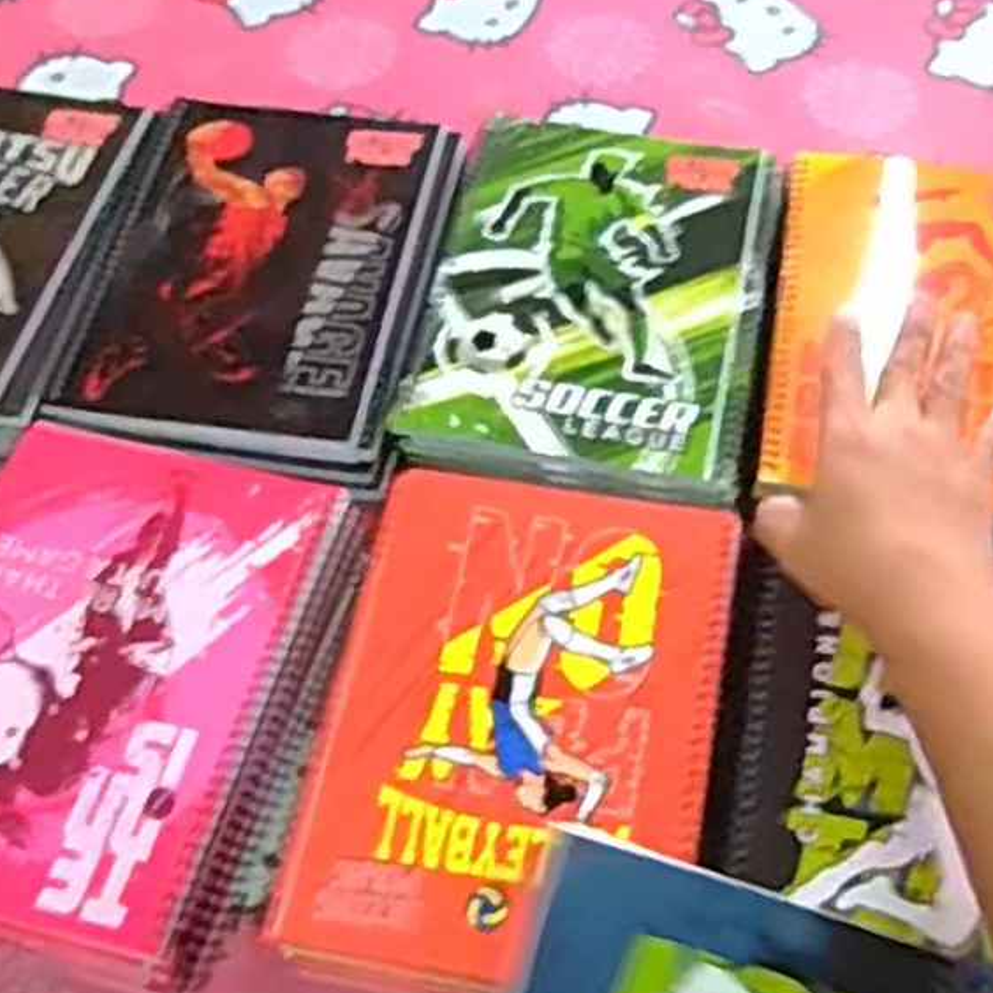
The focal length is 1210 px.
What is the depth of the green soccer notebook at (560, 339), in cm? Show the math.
Edges: (604, 128), (550, 483)
Real size ≈ 17.5 cm
Size in pixels = sqrt((604 - 550)^2 + (483 - 128)^2) = 359 px
Depth = focal length * real size / size in pixels = 1210 * 17.5 / 359 = 59.0 cm
